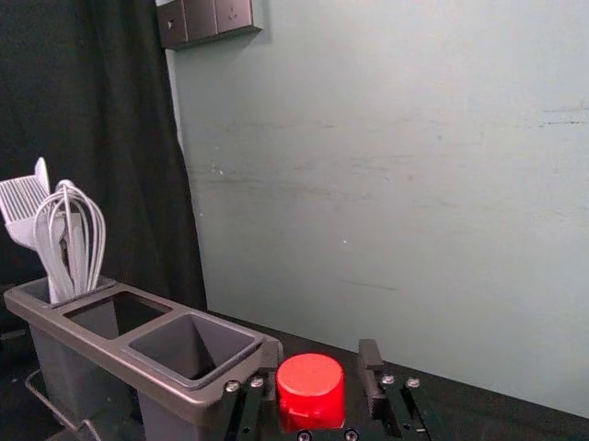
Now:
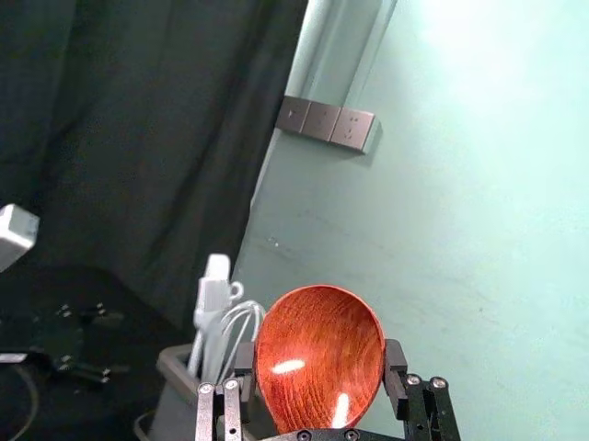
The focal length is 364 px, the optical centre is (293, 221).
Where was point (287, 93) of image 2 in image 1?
[158, 3]
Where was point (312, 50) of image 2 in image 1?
out of view
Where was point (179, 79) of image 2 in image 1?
[19, 30]
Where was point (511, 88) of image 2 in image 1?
out of view
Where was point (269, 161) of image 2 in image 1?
[176, 89]
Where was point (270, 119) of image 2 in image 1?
[153, 41]
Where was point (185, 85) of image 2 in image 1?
[32, 35]
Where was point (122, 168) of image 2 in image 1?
[13, 155]
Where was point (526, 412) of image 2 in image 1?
[522, 223]
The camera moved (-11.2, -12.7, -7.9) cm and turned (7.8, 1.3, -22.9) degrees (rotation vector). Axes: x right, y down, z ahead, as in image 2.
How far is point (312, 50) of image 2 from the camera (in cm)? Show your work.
Match in image 1: out of view, so can't triangulate
Estimated depth ~ 93.8 cm
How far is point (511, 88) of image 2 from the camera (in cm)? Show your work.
Match in image 1: out of view, so can't triangulate
Estimated depth ~ 69.9 cm
